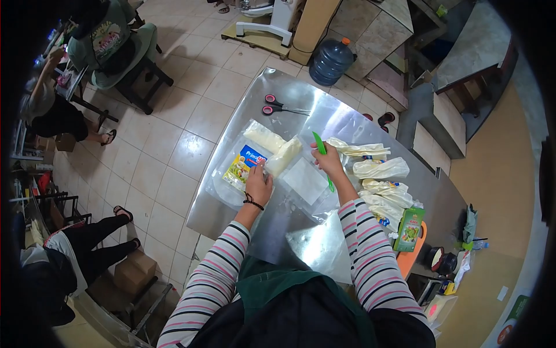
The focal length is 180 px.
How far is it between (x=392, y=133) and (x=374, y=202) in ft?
4.017

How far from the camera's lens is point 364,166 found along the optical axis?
0.522 metres

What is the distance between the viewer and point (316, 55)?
41.95 inches

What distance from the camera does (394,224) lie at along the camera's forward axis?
1.913 feet

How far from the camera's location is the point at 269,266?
522 mm

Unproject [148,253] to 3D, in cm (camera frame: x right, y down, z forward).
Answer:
(-111.0, 60.2, 107.9)

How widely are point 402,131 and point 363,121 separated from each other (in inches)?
43.98

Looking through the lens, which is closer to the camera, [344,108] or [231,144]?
[231,144]

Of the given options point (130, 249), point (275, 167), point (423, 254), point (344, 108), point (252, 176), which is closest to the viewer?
point (252, 176)

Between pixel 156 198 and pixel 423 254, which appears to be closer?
pixel 423 254

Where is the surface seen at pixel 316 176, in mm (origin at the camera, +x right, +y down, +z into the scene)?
(108, -14, 540)

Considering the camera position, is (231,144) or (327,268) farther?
(327,268)

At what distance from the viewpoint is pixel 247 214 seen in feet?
1.370

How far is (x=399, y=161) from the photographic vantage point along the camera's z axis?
54.9 cm

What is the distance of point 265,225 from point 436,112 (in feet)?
5.087

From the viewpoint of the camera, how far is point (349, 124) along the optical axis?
1.810ft

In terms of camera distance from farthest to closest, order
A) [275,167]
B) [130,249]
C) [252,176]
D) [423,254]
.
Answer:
[130,249] → [423,254] → [275,167] → [252,176]

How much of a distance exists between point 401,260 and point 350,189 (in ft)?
1.702

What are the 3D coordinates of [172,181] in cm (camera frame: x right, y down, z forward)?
(-80.6, 0.0, 113.5)

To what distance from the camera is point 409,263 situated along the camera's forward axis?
1.934 feet

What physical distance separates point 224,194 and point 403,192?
0.633 m

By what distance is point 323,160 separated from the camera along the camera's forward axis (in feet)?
1.443

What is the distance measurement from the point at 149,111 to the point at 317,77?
1377 mm
